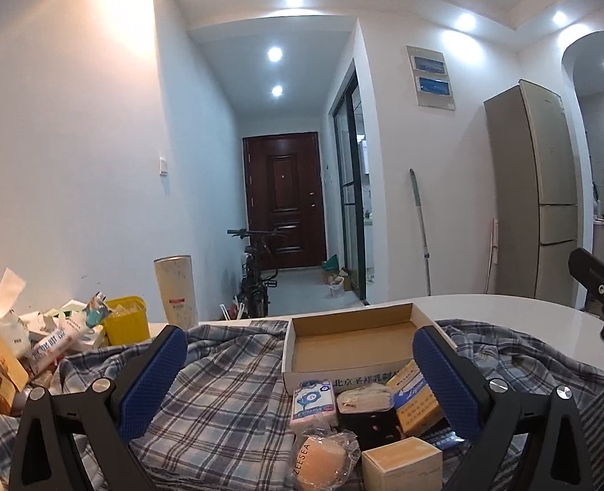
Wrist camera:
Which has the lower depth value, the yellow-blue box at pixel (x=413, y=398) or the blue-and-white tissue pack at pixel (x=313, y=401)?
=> I'd say the yellow-blue box.
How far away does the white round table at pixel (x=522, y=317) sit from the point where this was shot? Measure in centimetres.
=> Somewhere near 43 cm.
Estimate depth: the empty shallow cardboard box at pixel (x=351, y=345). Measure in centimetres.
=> That's 44 cm.
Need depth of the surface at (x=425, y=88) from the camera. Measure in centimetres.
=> That's 151 cm.
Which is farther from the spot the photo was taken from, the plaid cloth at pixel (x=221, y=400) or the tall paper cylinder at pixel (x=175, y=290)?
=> That would be the tall paper cylinder.
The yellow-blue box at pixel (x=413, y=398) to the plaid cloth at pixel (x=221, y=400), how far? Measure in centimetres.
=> Roughly 24 cm.
